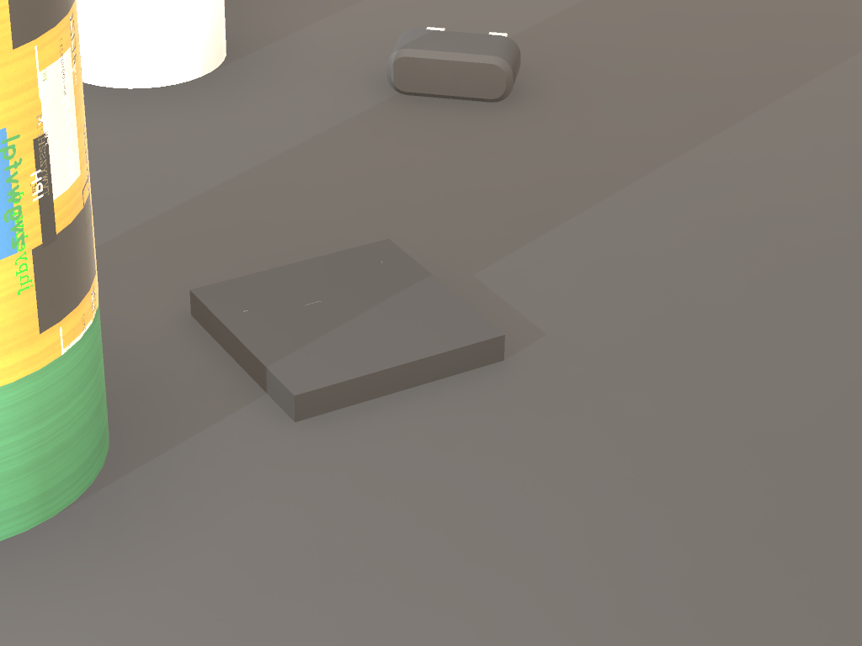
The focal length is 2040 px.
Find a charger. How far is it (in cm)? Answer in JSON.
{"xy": [454, 65], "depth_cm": 67.5}
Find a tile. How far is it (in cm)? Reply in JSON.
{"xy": [345, 328], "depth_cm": 53.4}
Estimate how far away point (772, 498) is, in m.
0.48
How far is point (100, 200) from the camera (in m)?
0.61
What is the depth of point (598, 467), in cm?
49.4
